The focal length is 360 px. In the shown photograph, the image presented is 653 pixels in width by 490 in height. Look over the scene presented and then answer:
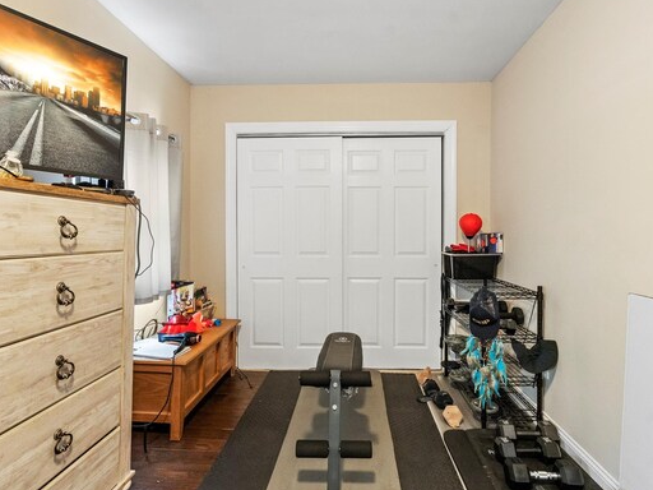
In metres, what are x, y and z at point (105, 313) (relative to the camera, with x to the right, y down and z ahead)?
(-0.90, 0.28, 1.50)

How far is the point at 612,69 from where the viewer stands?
158cm

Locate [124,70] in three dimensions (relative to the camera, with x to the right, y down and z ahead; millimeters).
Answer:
(-985, -853, 1773)

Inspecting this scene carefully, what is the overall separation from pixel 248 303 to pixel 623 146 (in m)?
2.92

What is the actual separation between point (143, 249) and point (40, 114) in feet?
3.56

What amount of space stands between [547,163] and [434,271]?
54.9 inches

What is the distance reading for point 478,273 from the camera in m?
2.87

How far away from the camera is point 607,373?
1640mm

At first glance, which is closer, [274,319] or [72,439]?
[72,439]

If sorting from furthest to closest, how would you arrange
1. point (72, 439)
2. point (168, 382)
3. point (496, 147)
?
1. point (496, 147)
2. point (168, 382)
3. point (72, 439)

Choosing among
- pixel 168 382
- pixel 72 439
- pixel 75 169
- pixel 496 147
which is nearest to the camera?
pixel 72 439

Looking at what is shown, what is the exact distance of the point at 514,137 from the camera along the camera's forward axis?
261cm

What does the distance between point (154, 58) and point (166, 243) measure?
1386 mm

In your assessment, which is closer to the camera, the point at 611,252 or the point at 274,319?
the point at 611,252

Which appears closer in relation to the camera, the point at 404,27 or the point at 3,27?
the point at 3,27

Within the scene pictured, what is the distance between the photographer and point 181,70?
9.80 ft

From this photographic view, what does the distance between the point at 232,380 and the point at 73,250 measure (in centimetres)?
213

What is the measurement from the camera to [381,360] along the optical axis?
131 inches

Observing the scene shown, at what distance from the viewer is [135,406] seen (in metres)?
2.27

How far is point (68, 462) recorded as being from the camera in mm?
1343

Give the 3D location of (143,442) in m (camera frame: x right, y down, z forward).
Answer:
(-1.09, 1.17, 2.20)

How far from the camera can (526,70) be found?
2.43 m

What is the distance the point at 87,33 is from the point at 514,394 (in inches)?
141
